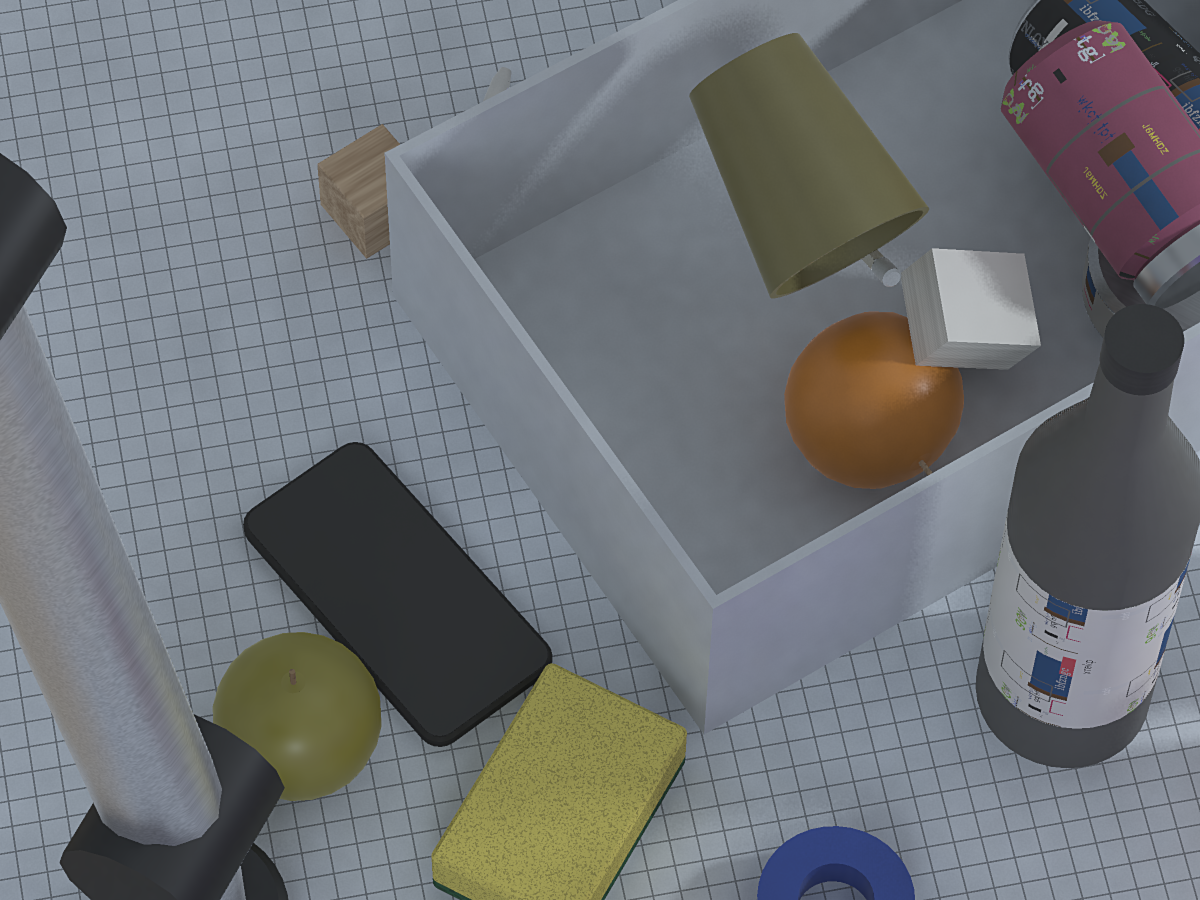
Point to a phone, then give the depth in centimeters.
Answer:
(398, 593), 194.0 centimeters

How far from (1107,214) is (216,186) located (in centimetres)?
42.3

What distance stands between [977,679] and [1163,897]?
124 mm

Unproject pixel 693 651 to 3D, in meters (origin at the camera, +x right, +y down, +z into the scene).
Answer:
(0.039, 0.085, 1.869)

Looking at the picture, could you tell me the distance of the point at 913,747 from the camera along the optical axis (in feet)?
6.285

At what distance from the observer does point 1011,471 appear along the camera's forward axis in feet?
6.167

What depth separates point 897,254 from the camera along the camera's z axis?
2033 millimetres

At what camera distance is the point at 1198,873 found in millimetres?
1889

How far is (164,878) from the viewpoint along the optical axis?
1721 millimetres

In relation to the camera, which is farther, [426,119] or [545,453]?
[426,119]

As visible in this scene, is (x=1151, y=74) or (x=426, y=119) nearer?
(x=1151, y=74)

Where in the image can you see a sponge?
(560,796)

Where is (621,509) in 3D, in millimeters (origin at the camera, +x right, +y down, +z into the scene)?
(9, 25, 1861)

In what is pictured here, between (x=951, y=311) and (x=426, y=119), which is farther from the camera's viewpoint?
(x=426, y=119)

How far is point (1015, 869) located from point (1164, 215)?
28.4cm

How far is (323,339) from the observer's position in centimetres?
201.1

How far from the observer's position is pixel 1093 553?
68.72 inches

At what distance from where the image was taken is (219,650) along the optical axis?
1935 millimetres

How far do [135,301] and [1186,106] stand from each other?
481 mm
